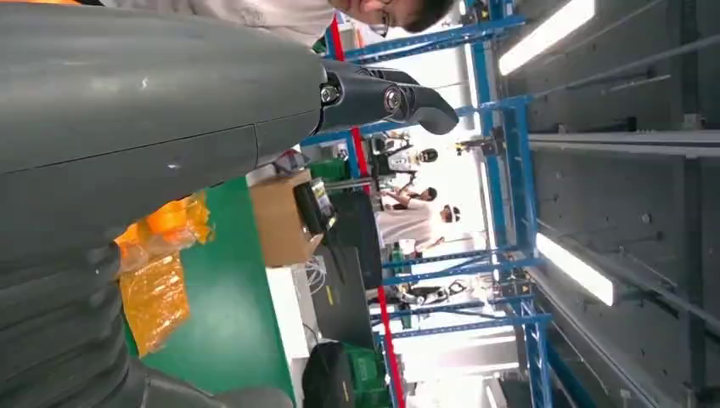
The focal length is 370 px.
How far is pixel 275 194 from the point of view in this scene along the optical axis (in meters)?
0.862
